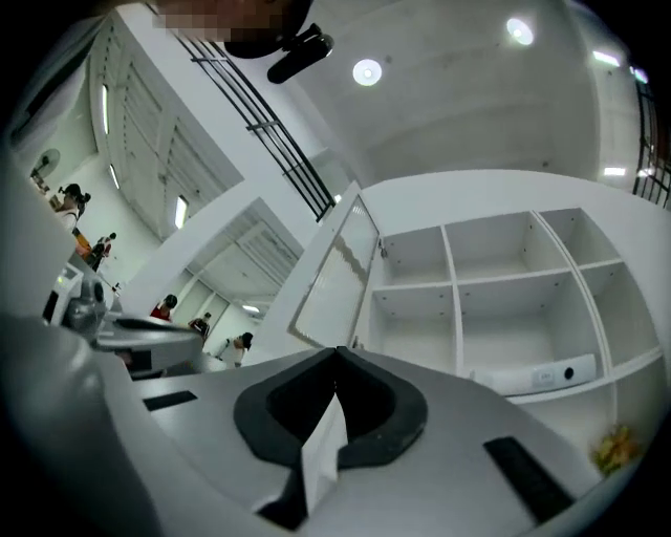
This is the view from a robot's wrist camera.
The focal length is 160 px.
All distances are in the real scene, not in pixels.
Query: Can you measure the spot at (455, 145) to the spot at (385, 330)? Tell me briefly.
Result: Just about 497 centimeters.
Query: Tell which is farther away: the spot at (272, 242) or the spot at (455, 145). Tell me briefly.
Result: The spot at (455, 145).
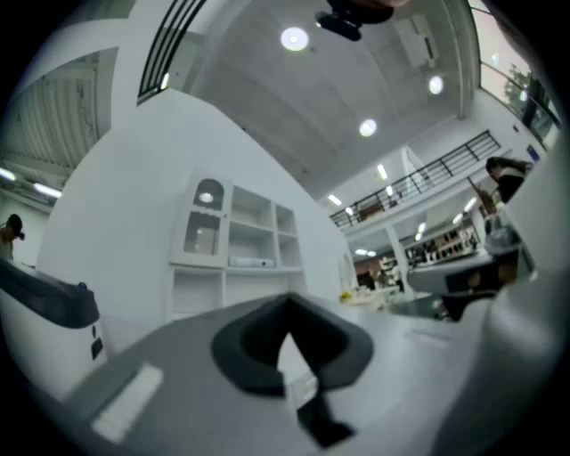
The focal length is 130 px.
Query: Can you measure the spot at (268, 129) to the spot at (256, 335)? Tell me briefly.
Result: Just about 556 centimeters.
Query: Tell which is farther away: the spot at (256, 335) or the spot at (359, 207). Tell me briefly.
Result: The spot at (359, 207).
